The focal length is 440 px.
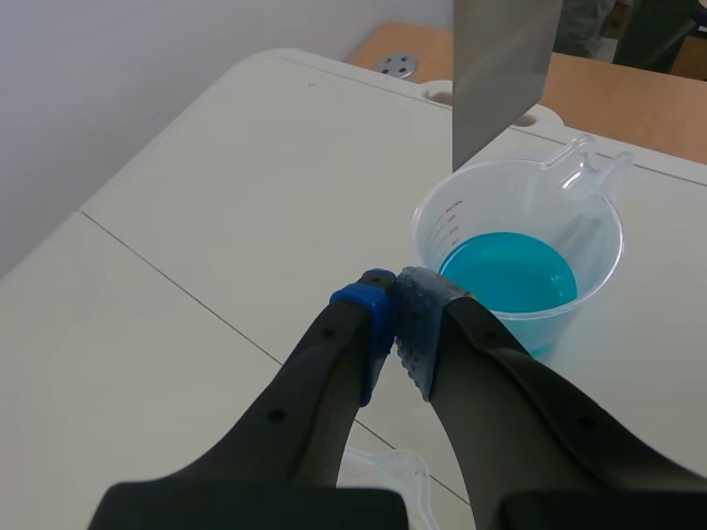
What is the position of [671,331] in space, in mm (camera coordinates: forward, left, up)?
(245, -179, -33)

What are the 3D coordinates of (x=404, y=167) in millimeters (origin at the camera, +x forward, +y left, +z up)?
(355, -39, 87)

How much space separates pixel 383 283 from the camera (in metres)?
0.11

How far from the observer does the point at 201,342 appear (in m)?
0.31

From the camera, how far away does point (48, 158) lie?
495 millimetres

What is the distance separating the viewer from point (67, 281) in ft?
1.23

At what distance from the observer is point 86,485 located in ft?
0.92

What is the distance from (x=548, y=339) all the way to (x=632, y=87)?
591 millimetres

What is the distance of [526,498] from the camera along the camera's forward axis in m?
0.04

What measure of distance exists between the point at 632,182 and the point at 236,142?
335 millimetres

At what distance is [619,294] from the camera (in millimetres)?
263

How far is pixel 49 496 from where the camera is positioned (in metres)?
0.28

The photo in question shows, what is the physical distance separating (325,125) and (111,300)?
0.24 meters

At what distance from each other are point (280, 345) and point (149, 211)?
0.20m

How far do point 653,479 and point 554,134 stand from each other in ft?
1.11

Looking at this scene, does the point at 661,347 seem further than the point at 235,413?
No

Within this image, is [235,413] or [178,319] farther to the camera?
[178,319]

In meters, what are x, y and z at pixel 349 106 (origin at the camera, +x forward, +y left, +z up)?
(0.409, 0.007, 0.158)

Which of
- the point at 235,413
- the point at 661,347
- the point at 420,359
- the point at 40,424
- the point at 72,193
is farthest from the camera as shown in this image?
the point at 72,193

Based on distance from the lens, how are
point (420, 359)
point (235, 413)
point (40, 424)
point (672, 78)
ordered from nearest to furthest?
point (420, 359)
point (235, 413)
point (40, 424)
point (672, 78)

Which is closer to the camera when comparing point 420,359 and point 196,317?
point 420,359

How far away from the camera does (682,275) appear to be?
0.26 meters

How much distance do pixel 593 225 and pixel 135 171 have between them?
407 mm
